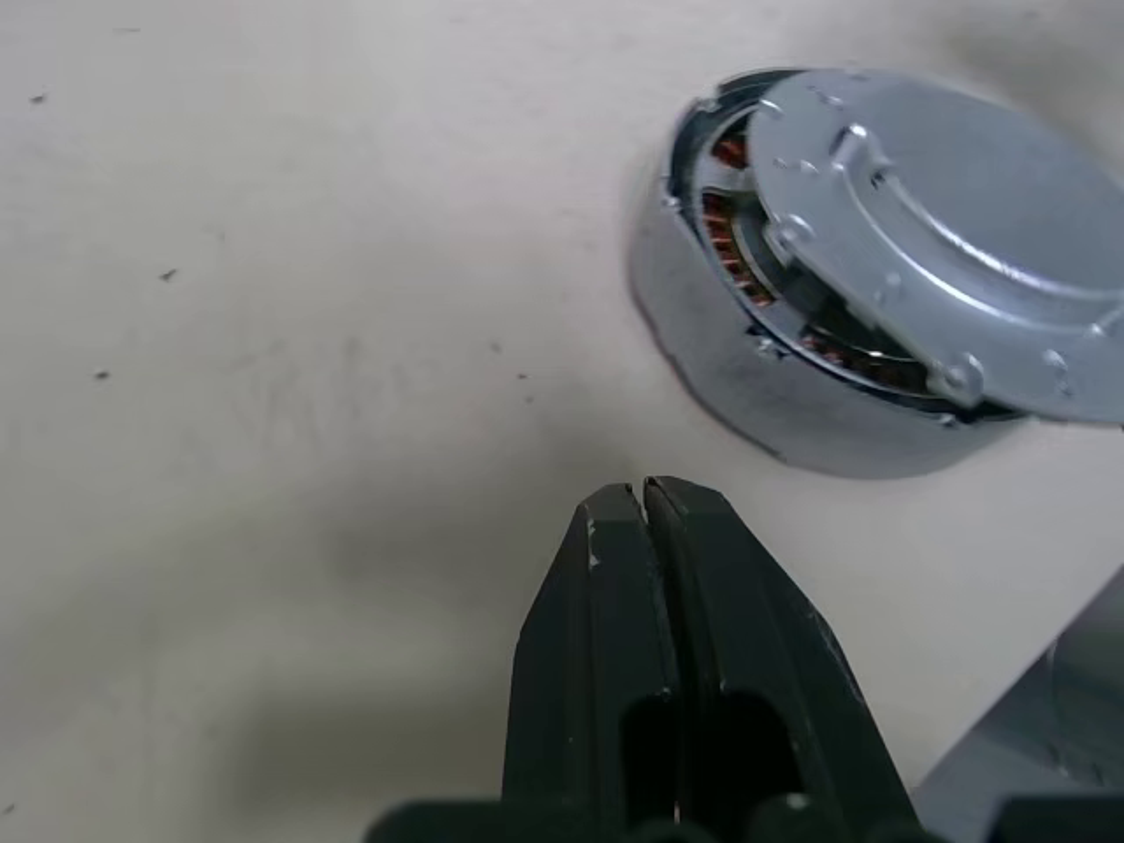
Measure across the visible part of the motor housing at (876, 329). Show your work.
True size ≈ 8.5 cm
Opposite edges: (876, 71), (876, 478)
Size in pixels = 478 - 71 = 407 px
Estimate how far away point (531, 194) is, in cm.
15.3
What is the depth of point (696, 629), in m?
0.065
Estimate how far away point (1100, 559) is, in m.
0.137
